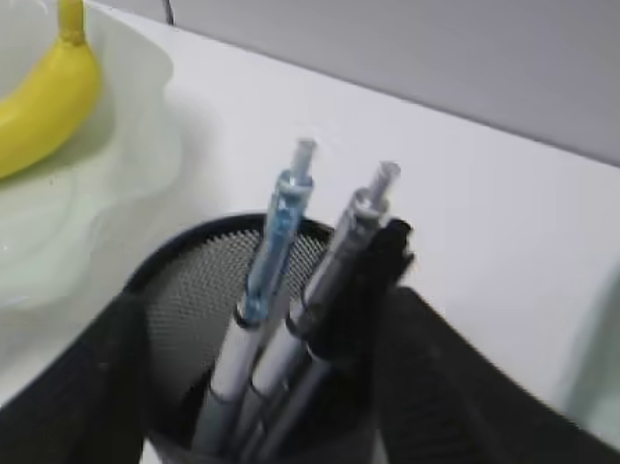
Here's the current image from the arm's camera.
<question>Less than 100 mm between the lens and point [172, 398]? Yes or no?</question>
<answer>No</answer>
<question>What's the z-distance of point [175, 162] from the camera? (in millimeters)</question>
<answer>Around 313 mm.</answer>
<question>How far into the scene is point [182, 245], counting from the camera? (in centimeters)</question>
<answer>Roughly 21.1 cm from the viewpoint.</answer>
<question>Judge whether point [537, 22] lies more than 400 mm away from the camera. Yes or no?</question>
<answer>No</answer>
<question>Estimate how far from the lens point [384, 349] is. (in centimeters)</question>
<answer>Somewhere near 11.5 cm.</answer>
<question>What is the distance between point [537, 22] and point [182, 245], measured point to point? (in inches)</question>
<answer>Straight line: 8.1 in.</answer>
